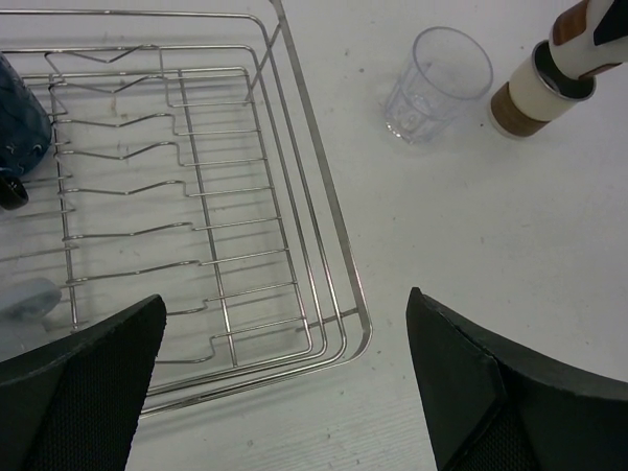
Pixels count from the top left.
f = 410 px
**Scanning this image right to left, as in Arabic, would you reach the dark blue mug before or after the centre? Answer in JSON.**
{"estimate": "after"}

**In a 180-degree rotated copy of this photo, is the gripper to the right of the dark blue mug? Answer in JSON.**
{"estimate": "no"}

